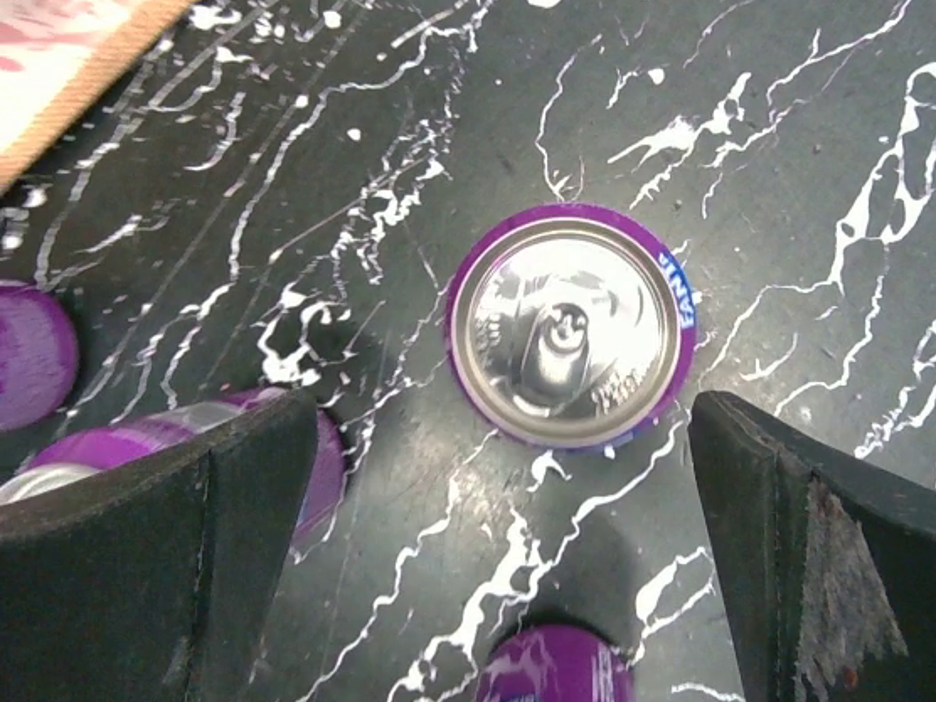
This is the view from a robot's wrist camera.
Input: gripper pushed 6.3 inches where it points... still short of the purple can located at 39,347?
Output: no
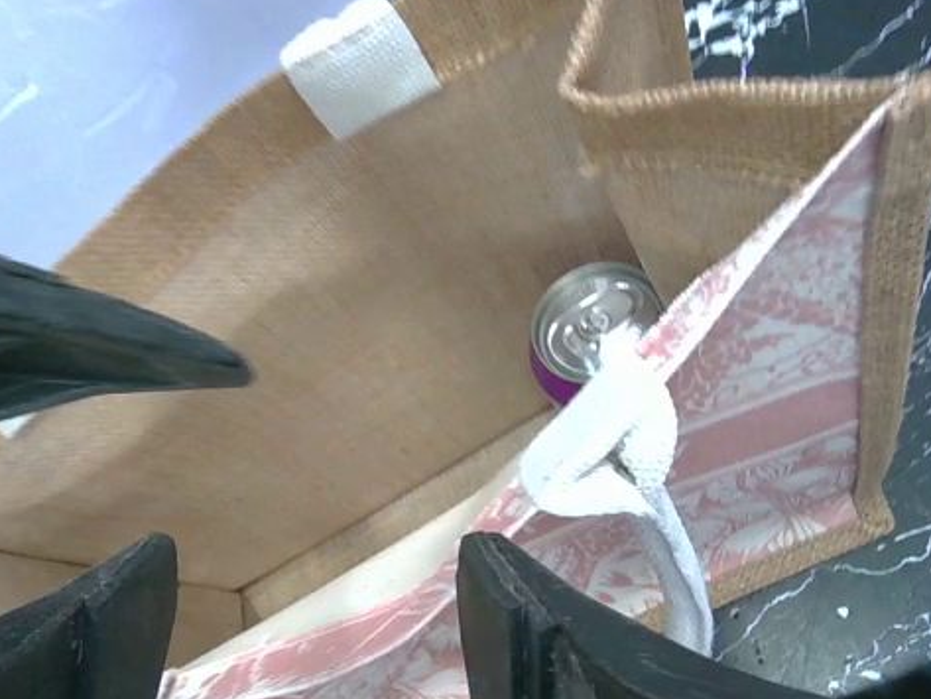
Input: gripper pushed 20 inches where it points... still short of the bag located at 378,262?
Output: no
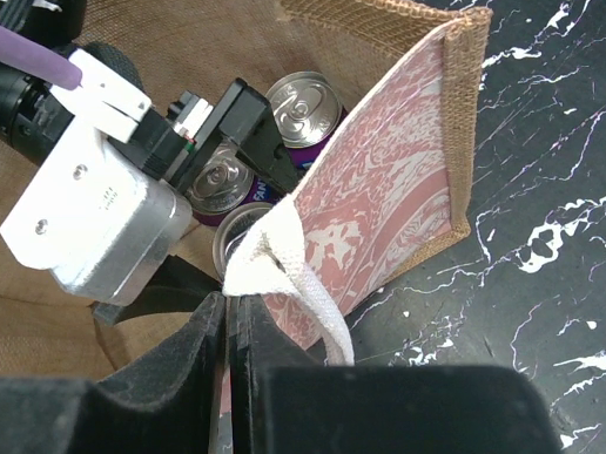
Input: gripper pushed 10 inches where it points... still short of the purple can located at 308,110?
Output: no
